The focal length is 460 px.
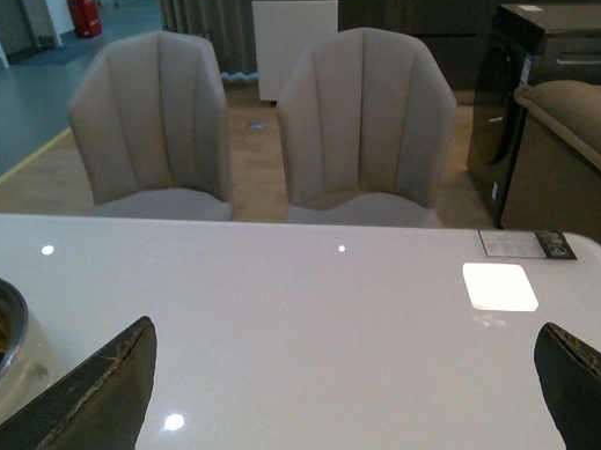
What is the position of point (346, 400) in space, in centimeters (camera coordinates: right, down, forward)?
(5.0, 18.9, 49.1)

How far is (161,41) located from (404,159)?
0.681 m

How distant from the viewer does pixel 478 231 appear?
0.768m

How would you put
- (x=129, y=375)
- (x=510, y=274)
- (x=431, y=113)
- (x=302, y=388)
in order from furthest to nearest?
(x=431, y=113)
(x=510, y=274)
(x=302, y=388)
(x=129, y=375)

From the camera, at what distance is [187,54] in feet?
3.737

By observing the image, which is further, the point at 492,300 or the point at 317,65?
the point at 317,65

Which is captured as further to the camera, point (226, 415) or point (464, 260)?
point (464, 260)

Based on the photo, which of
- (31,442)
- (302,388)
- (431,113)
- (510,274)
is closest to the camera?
(31,442)

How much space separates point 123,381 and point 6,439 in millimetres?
21

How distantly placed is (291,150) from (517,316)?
69.2cm

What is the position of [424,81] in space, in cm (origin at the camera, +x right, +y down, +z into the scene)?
(29.0, -33.6, 107.8)

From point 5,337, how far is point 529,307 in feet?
2.036

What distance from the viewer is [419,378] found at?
51.6cm

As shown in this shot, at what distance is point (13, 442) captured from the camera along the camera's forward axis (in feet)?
0.212

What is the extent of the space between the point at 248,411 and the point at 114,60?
3.306 feet

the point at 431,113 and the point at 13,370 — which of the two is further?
the point at 431,113

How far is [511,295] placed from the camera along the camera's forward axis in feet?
2.081

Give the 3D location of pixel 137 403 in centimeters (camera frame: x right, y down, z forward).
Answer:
(-3.2, 3.5, 8.9)

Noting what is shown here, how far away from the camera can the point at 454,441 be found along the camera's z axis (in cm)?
44.7

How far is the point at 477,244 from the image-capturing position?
73.5 cm

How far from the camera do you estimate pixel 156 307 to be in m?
0.630

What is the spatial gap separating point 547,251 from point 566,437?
70.9cm

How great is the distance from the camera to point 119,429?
82 millimetres
